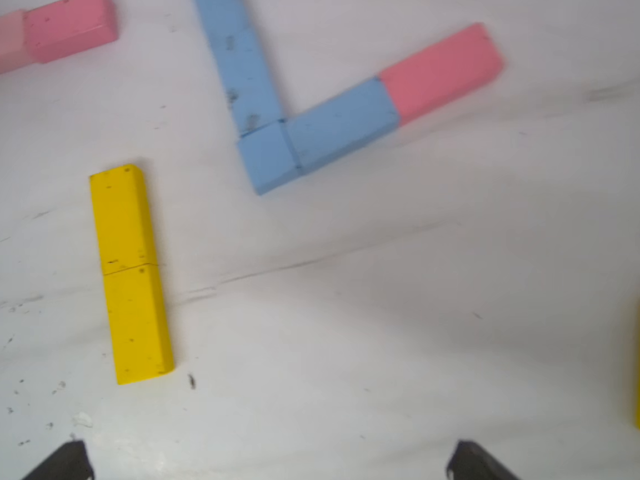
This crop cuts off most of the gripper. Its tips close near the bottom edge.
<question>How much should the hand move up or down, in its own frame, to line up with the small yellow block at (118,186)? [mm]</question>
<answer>up by 21mm</answer>
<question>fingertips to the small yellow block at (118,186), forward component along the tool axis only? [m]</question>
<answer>about 0.158m</answer>
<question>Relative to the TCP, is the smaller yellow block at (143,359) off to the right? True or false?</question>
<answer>false</answer>
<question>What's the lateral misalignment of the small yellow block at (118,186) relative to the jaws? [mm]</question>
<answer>left by 92mm</answer>
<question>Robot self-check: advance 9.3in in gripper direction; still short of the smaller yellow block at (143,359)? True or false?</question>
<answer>false</answer>
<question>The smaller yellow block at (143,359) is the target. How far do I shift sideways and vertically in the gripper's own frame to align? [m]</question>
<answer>left by 0.071m, then down by 0.056m</answer>
